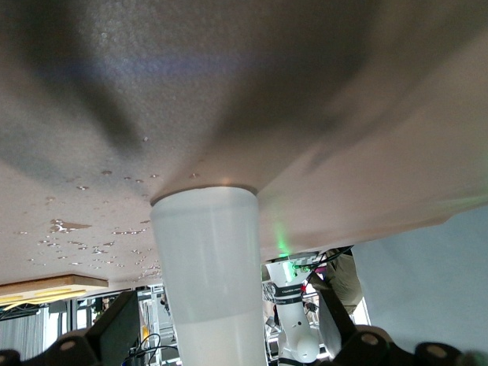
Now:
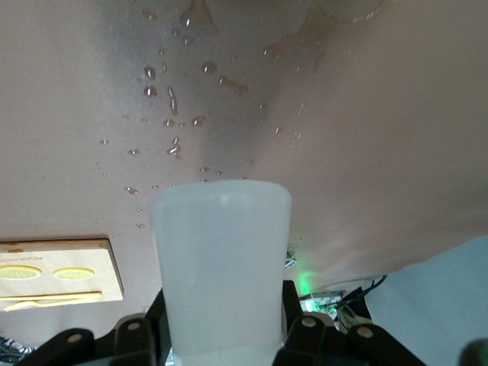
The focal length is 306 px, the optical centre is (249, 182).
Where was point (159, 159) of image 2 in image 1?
[89, 254]
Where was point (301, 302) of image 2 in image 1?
[280, 263]
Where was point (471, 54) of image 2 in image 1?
[349, 193]
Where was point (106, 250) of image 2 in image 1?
[73, 284]
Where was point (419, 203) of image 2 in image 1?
[359, 225]
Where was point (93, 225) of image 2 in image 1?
[54, 273]
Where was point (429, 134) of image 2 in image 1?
[340, 212]
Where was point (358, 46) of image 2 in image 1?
hidden
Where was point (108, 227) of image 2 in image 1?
[69, 271]
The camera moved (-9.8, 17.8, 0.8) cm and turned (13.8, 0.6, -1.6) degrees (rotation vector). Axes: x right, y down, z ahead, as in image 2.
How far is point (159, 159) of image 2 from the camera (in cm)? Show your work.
Match in image 1: (89, 254)
Lens distortion: small
With the camera's turn undone = (89, 254) rotated by (-13.8, -0.6, 1.6) degrees = (67, 334)
Parallax in y = 334 − 159 = 175 px
Pixels from centre = 334 − 182 = 152 px
Depth = (focal length × move down − pixels from centre × move ahead) / parallax = (306 × 17.8 − 152 × 0.8) / 175 = (5446.8 − 121.6) / 175 = 5325.2 / 175 = 30.4 cm
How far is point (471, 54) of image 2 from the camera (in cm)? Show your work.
Match in image 1: (349, 193)
Lens distortion: small
With the camera's turn undone = (349, 193) rotated by (-13.8, -0.6, 1.6) degrees = (348, 272)
Parallax in y = 272 − 54 = 218 px
Pixels from centre = 272 − 182 = 90 px
Depth = (focal length × move down − pixels from centre × move ahead) / parallax = (306 × 17.8 − 90 × 0.8) / 218 = (5446.8 − 72) / 218 = 5374.8 / 218 = 24.7 cm
